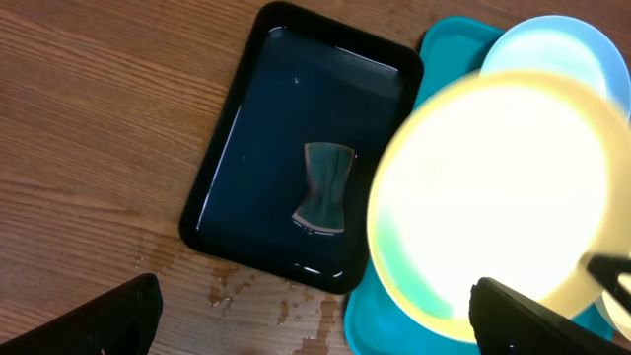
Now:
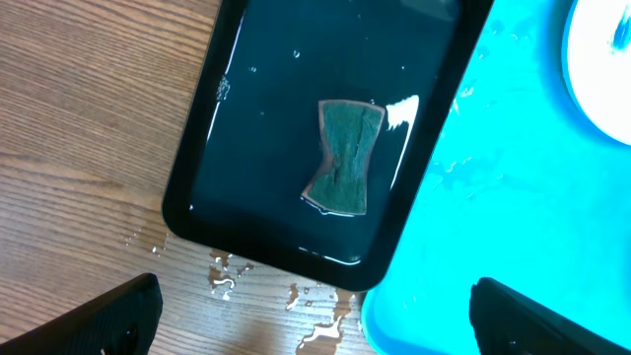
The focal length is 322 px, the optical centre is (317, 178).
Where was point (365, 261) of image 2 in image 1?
[345, 270]
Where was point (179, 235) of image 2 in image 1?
[191, 247]
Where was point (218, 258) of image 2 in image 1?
[218, 278]
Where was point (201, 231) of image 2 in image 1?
[207, 250]
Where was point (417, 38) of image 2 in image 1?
[375, 101]
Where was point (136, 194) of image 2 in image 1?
[151, 221]
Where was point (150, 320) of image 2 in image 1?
on the gripper
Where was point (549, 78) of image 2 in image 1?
hidden
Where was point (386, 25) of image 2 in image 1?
[352, 92]
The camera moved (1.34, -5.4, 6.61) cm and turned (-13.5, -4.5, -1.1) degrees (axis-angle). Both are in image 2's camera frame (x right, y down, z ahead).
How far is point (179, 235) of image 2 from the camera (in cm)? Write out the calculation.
Match in image 1: (191, 247)
Lens distortion: small
With the camera's turn undone = (191, 247) rotated by (13.5, 4.5, 1.1) degrees = (221, 167)
Shift in y = 167 - 235 = -68 px
Pixels from centre = 167 - 178 = -11 px
Depth = (focal length * move down - pixels from centre * move ahead) / shift = (322 * (-5.4) - (-11) * 6.61) / (-68) = (-1738.8 - (-72.71)) / (-68) = -1666.09 / (-68) = 24.5 cm
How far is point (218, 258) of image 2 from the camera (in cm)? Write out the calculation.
Match in image 1: (218, 278)
Lens distortion: small
With the camera's turn undone = (218, 278) rotated by (13.5, 4.5, 1.1) degrees = (248, 196)
Shift in y = 196 - 258 = -62 px
Pixels from centre = 196 - 178 = 18 px
Depth = (focal length * move down - pixels from centre * move ahead) / shift = (322 * (-5.4) - 18 * 6.61) / (-62) = (-1738.8 - 118.98) / (-62) = -1857.78 / (-62) = 30.0 cm
